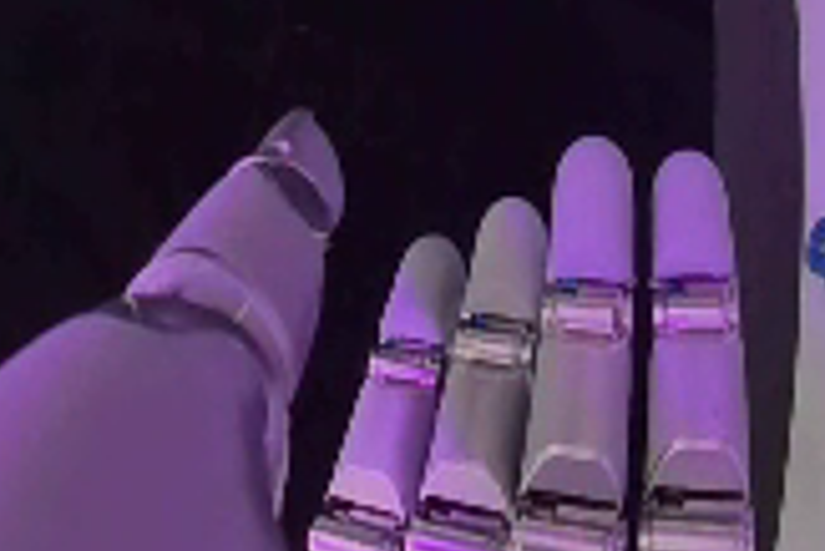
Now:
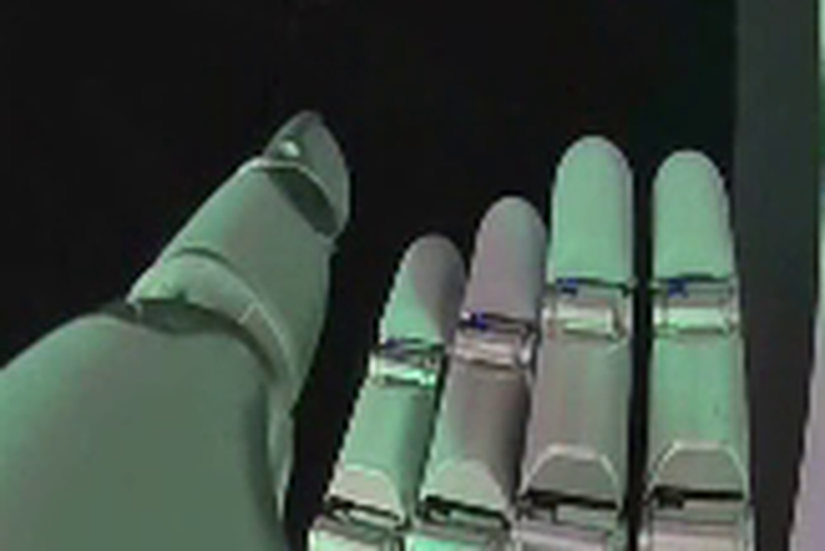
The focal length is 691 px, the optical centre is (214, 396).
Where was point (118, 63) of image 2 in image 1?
[96, 100]
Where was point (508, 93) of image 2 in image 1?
[487, 132]
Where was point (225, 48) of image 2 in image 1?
[203, 86]
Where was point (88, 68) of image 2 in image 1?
[66, 105]
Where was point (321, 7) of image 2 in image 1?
[299, 45]
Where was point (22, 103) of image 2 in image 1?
[0, 140]
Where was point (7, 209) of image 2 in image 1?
out of view
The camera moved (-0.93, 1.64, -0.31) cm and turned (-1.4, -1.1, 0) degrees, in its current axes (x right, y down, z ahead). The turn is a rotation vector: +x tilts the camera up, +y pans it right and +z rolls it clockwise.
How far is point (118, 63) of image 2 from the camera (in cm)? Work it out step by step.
Same point in image 1: (96, 100)
Lens distortion: too large to triangulate
Depth ≈ 69.1 cm
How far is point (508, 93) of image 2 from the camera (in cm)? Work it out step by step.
Same point in image 1: (487, 132)
Lens distortion: too large to triangulate
Depth ≈ 58.1 cm
